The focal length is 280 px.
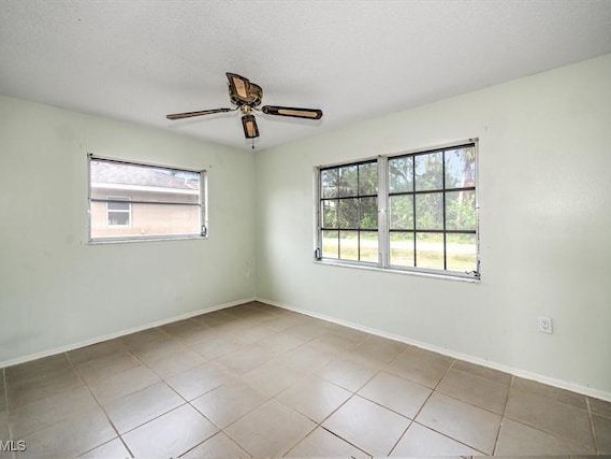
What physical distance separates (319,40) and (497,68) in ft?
4.80

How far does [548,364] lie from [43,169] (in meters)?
4.84

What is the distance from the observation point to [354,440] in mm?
1723

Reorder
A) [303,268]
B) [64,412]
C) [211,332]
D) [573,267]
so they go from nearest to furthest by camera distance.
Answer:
[64,412], [573,267], [211,332], [303,268]

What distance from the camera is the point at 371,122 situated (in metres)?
3.34

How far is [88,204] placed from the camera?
2.99m

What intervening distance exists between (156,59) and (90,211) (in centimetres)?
191

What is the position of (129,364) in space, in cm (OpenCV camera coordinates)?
(-163, 125, 256)

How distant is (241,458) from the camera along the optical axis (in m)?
1.56

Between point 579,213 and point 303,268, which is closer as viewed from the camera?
point 579,213

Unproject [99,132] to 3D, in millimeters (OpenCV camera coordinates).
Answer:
(-2284, -1068, 3051)

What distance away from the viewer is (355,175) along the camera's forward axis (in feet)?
11.9

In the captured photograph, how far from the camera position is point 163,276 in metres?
3.60

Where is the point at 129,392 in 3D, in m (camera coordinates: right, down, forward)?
(-1.36, 1.26, 2.14)

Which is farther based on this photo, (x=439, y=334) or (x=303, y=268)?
(x=303, y=268)

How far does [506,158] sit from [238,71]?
2350mm

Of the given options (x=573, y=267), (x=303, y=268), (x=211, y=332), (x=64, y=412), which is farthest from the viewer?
(x=303, y=268)

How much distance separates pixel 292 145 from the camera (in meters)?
4.14

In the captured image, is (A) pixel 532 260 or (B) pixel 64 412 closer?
(B) pixel 64 412

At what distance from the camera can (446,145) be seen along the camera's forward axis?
2.88 metres

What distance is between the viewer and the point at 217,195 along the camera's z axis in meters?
4.17

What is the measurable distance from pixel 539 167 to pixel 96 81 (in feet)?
12.2

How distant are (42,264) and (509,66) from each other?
4487 mm
